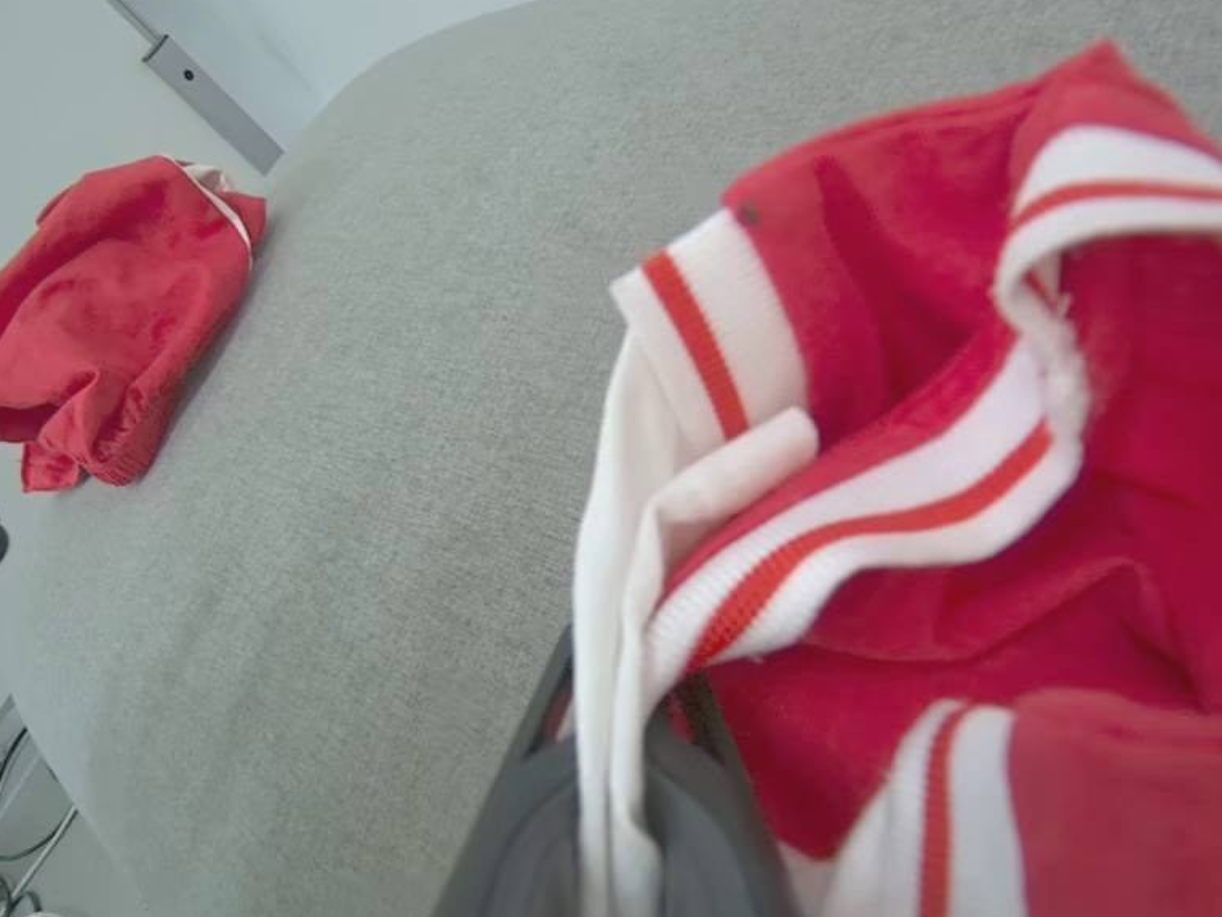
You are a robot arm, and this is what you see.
What is the maximum extent of the garment at pixel [83, 332], in cm? Digits only.
15.5
Range to the garment at pixel [83, 332], in cm? Digits only.
35.3
Can I get the width of the garment at pixel [83, 332], in cm? Digits only.
9.6
